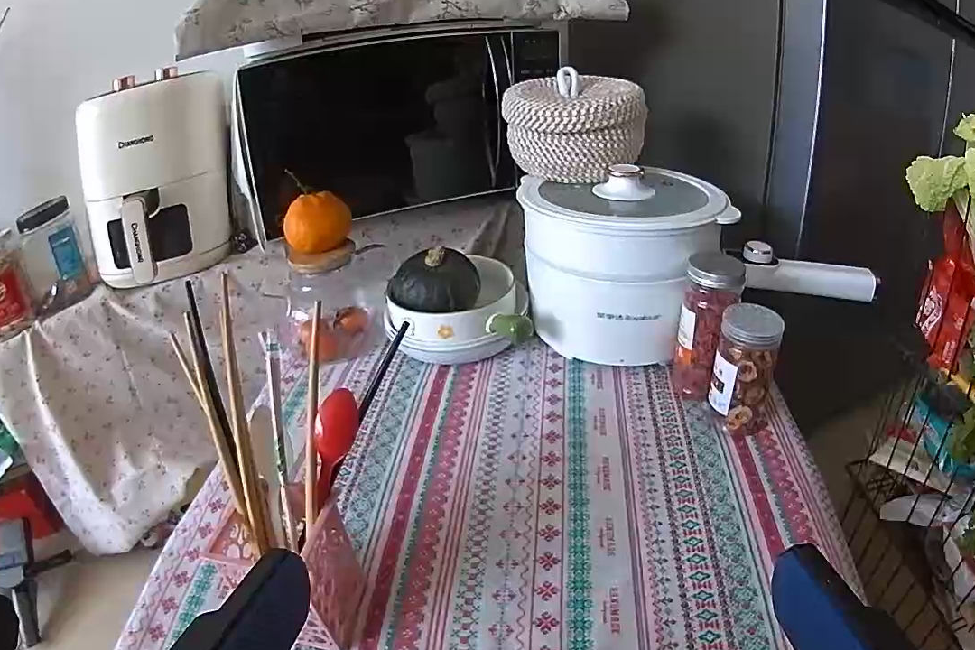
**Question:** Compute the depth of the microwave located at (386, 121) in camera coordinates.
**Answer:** I'd estimate 64.8 cm.

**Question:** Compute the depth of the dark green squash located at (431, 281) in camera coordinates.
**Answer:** I'd estimate 58.9 cm.

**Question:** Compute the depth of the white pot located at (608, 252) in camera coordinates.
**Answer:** I'd estimate 51.9 cm.

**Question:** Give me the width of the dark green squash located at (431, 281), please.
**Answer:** Just about 10.0 cm.

